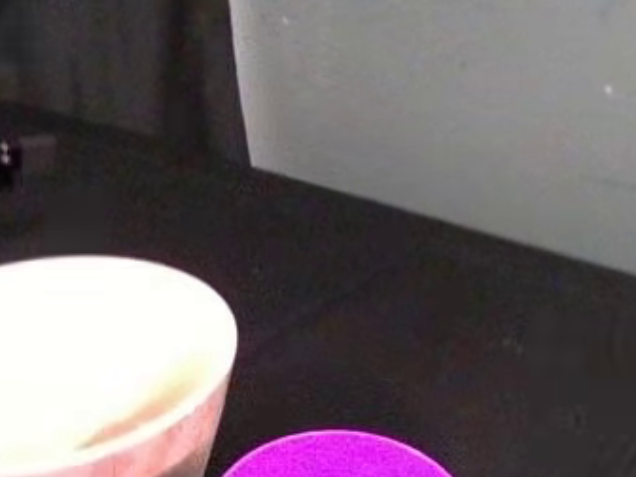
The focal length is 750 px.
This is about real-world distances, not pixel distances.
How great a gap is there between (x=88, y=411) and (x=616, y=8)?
0.61m

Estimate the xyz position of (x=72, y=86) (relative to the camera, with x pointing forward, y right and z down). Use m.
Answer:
(0.929, -0.306, -0.190)

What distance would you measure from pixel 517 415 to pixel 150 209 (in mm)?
327

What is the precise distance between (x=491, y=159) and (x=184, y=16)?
0.40m

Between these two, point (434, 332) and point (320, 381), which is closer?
point (320, 381)

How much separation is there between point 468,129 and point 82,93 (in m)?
0.48

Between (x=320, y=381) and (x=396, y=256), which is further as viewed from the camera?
(x=396, y=256)

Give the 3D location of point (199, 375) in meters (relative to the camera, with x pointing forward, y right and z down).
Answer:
(0.281, -0.045, 0.053)

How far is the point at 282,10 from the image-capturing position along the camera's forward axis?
0.95m

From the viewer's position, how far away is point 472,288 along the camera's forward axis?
1.462 feet

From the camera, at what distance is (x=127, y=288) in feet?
1.00

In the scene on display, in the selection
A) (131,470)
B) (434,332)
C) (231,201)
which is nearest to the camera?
(131,470)

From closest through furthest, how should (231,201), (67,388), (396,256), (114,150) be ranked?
(67,388)
(396,256)
(231,201)
(114,150)

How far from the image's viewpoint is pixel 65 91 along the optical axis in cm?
92.7

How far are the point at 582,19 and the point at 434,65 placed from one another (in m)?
0.17

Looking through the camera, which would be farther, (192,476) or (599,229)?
(599,229)

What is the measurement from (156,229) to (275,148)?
51.7 cm

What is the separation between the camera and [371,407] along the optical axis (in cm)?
34.7

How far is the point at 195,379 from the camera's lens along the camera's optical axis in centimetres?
28.5

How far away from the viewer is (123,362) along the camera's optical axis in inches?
12.21

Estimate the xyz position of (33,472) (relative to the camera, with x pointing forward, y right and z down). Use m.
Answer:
(0.188, -0.075, 0.061)

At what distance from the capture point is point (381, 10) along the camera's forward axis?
0.86 meters

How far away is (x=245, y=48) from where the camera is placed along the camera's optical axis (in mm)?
1009
